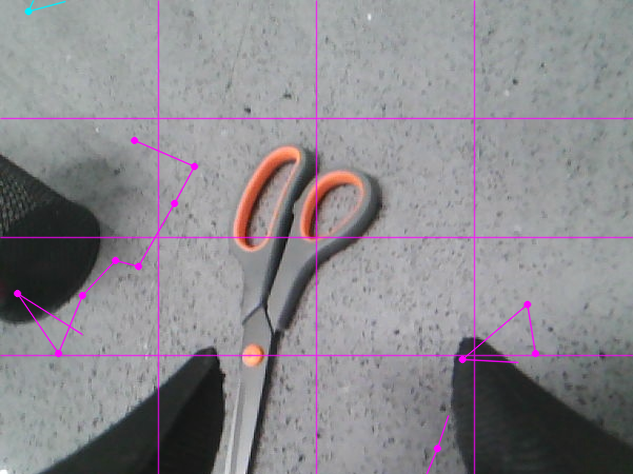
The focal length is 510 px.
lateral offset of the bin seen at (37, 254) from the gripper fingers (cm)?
left 16.6
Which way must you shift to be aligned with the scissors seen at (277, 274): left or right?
left
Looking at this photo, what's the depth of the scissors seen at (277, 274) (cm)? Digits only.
25.8
